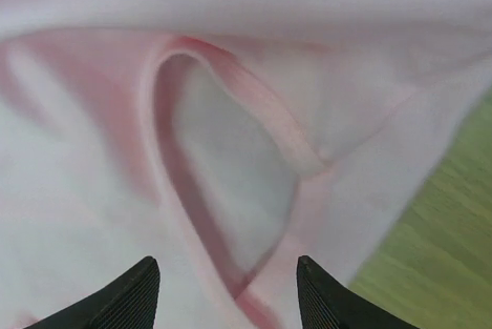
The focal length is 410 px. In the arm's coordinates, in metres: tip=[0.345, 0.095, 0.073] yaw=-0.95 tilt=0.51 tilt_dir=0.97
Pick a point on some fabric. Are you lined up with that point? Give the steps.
Fabric: pixel (221, 117)
Where the gripper would land: (251, 207)
Gap right in the picture ≈ -0.014 m
Gap up in the picture ≈ 0.043 m
Picture right, in the arm's axes = (cos(yaw), sin(yaw)) = (cos(-0.95), sin(-0.95)) = (0.582, -0.813)
Picture up, in the arm's axes = (-sin(yaw), cos(yaw)) = (0.813, 0.582)
Move = gap right × picture right + gap up × picture up = -0.014 × (0.582, -0.813) + 0.043 × (0.813, 0.582) = (0.027, 0.036) m
Target = tip + move = (0.345, 0.095) + (0.027, 0.036) = (0.372, 0.131) m
Length of the move = √(0.027² + 0.036²) = 0.045 m
Lined up (within 0.02 m)? 0.045 ≥ 0.02, so no
